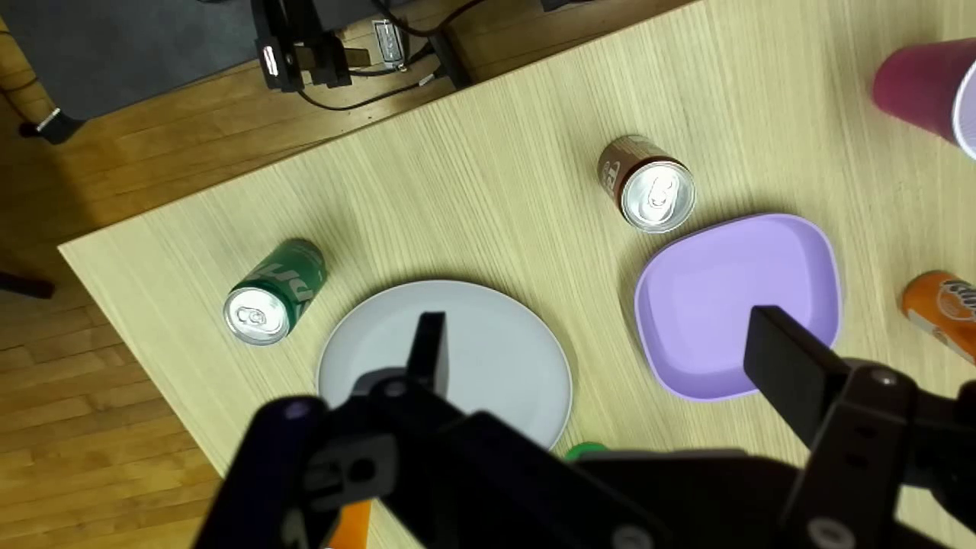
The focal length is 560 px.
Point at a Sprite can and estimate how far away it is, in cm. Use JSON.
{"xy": [286, 274], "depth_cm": 47.6}
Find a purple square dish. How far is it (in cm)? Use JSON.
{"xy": [732, 296], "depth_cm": 54.6}
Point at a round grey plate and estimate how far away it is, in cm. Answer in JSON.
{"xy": [496, 351], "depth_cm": 57.6}
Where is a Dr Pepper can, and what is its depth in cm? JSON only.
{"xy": [629, 163], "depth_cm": 42.5}
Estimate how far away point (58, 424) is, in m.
1.612
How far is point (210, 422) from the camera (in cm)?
62.9
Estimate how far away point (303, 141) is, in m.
1.351
